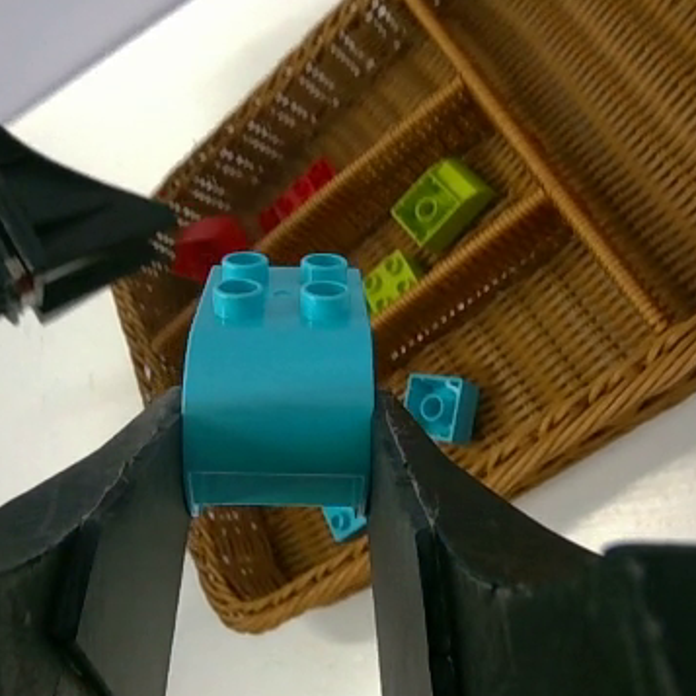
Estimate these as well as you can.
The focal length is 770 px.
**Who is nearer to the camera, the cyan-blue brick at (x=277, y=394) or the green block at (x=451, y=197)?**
the cyan-blue brick

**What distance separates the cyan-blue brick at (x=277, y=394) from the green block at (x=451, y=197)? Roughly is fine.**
approx. 0.31 m

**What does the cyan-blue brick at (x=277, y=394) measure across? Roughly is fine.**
approx. 0.03 m

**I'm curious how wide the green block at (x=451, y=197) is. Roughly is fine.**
approx. 0.05 m

